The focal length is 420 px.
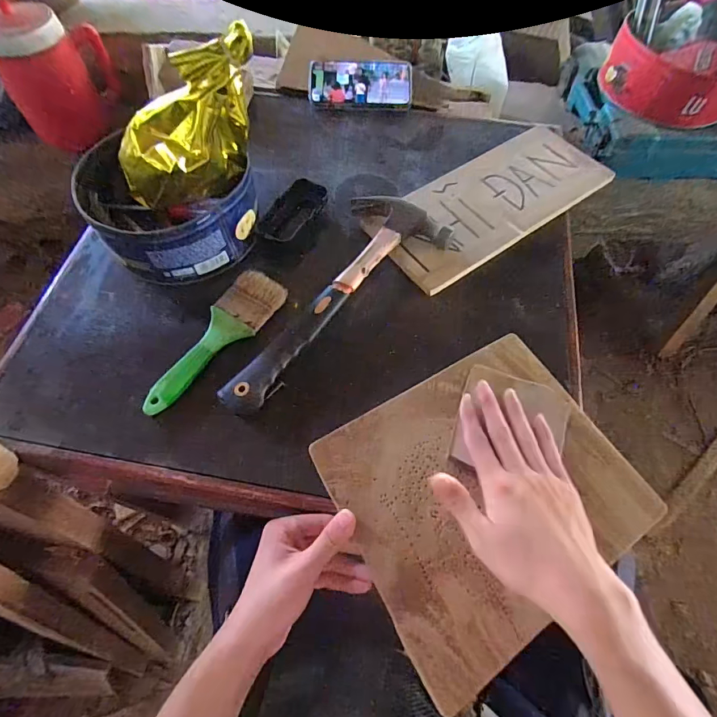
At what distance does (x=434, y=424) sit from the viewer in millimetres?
412

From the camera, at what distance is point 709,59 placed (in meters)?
0.669

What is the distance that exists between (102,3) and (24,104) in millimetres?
324

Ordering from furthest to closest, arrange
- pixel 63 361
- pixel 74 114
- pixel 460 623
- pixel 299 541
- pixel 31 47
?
pixel 74 114 → pixel 31 47 → pixel 63 361 → pixel 299 541 → pixel 460 623

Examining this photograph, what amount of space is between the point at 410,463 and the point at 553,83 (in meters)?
0.969

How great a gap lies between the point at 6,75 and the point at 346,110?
57.3 centimetres

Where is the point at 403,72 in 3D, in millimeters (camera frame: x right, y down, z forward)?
(70, -452, 664)

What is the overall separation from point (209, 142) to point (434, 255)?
0.280 meters

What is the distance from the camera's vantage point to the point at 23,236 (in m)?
1.030

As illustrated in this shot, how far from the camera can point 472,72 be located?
74.2 centimetres

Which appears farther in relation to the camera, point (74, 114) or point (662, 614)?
point (662, 614)

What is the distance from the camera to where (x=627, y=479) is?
0.392m

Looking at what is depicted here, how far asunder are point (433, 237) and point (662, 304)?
40.37 inches

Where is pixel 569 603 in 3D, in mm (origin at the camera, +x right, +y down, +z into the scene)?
(150, 174, 298)

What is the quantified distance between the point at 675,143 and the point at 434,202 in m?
0.550

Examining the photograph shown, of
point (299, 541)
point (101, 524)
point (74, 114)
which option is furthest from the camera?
point (74, 114)

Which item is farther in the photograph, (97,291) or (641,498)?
(97,291)

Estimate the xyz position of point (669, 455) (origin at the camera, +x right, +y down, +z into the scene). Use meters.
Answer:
(0.850, 0.264, 1.148)

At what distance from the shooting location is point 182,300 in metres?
0.497

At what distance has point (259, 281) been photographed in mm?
492

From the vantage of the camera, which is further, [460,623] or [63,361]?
[63,361]

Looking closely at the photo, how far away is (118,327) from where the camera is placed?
478 mm

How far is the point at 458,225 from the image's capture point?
54.3 cm
